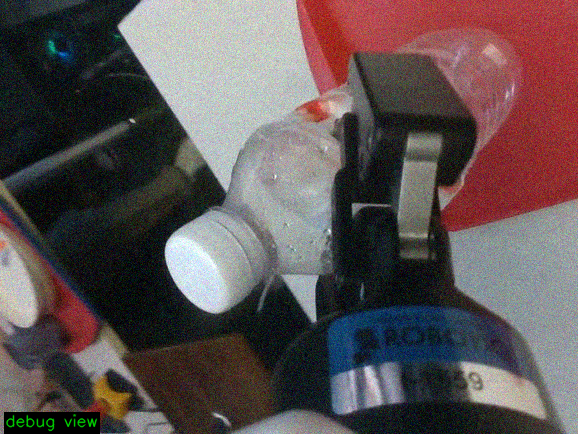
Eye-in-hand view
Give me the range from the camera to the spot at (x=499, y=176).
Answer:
Close to 45 centimeters.
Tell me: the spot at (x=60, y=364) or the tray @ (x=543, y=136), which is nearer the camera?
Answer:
The tray @ (x=543, y=136) is closest.
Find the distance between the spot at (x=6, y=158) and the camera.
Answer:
That's 142 centimeters.
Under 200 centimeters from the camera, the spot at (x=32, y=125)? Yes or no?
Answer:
yes
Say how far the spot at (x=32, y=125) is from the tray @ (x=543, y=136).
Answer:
Just about 120 centimeters.
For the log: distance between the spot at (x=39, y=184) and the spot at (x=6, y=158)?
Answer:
Close to 10 centimeters.
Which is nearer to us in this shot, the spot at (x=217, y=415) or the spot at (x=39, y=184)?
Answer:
The spot at (x=217, y=415) is the nearer one.
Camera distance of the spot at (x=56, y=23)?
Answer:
Roughly 133 centimeters from the viewpoint.
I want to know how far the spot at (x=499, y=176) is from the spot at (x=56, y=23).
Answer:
Roughly 123 centimeters in a straight line.
